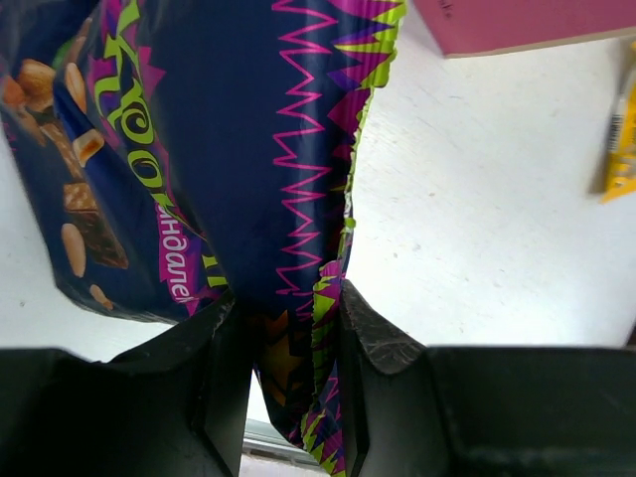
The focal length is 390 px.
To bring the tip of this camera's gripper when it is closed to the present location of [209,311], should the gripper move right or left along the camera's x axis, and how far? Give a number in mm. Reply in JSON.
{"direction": "left", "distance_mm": 22}

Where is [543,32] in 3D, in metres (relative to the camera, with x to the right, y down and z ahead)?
(0.110, -0.099, 0.182)

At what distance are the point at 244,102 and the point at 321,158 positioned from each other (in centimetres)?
2.0

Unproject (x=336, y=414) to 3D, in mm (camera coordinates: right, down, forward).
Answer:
(9, 60, 135)

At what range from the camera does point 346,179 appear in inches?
3.65

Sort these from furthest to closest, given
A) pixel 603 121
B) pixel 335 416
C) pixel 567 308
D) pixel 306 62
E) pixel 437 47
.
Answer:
1. pixel 567 308
2. pixel 603 121
3. pixel 437 47
4. pixel 335 416
5. pixel 306 62

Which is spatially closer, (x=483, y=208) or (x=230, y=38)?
(x=230, y=38)

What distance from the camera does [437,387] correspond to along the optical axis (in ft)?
0.128

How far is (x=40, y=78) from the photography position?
174mm

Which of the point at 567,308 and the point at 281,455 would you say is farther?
the point at 567,308

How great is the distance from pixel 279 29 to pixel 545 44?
171mm

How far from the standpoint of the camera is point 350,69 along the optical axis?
0.080m

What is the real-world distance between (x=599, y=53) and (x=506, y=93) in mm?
84

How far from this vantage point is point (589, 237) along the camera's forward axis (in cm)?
37.2

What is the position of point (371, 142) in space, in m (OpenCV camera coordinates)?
(0.043, -0.070, 0.275)

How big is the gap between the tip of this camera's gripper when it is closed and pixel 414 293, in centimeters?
21.3

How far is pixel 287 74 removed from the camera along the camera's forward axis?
8.0cm

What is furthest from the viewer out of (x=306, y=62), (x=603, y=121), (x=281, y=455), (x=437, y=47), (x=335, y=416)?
(x=281, y=455)

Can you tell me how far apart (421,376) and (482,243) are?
329 mm

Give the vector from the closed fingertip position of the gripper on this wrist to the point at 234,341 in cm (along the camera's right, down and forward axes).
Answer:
(-1.5, 1.0, -4.4)

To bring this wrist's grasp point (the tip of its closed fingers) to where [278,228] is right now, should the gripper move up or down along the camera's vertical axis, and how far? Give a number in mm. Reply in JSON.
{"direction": "up", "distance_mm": 20}

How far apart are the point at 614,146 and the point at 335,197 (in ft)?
1.143

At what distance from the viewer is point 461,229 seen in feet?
1.067

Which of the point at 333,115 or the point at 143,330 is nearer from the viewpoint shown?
the point at 333,115

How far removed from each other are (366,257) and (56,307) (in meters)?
0.222

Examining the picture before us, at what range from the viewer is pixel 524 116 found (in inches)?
11.83

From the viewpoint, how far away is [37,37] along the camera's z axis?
167 mm
